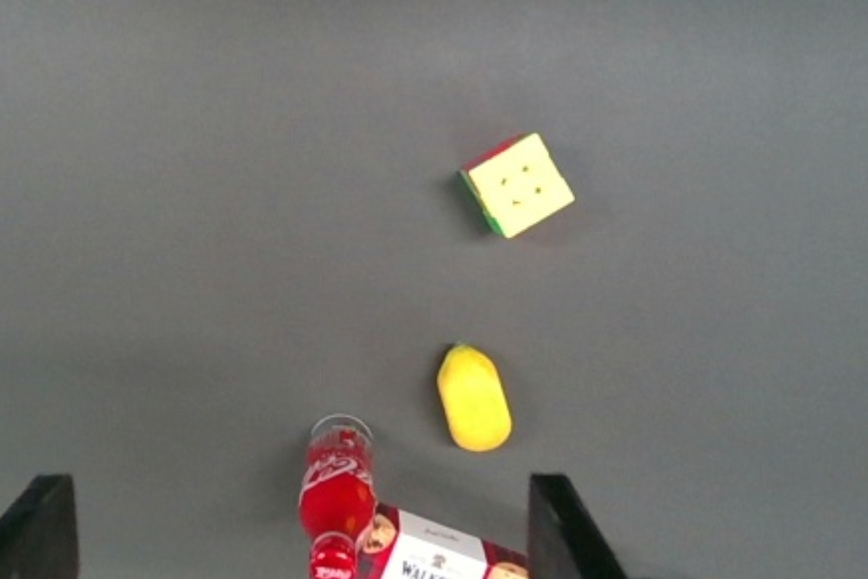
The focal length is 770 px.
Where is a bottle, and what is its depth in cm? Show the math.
Pixel: (336, 502)
Edges: (300, 504), (376, 504)
Size in pixels = 376 - 300 = 76 px
Physical size: about 5.0 cm
Distance from the camera = focal length * physical size / size in pixels = 770 * 5.0 / 76 = 50.7 cm
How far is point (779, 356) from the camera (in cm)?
61.7
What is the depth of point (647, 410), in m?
0.62
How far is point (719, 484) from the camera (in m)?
0.63
